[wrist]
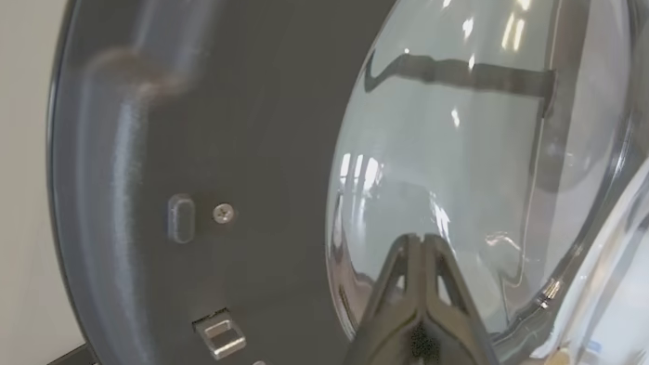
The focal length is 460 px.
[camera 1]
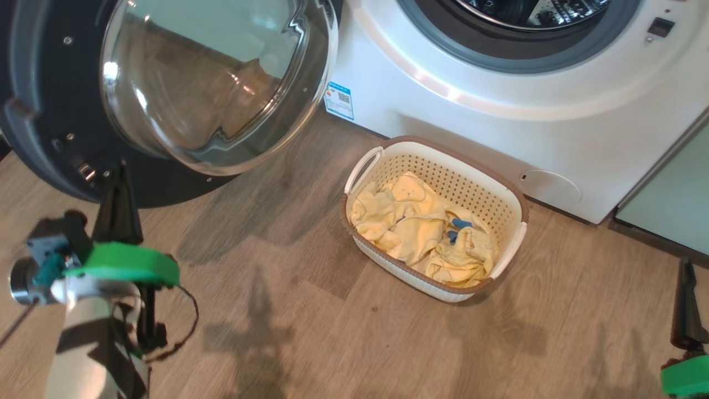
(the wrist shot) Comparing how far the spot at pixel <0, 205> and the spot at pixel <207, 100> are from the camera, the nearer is the spot at pixel <207, 100>.
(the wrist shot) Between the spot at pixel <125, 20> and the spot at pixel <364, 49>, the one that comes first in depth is the spot at pixel <125, 20>.
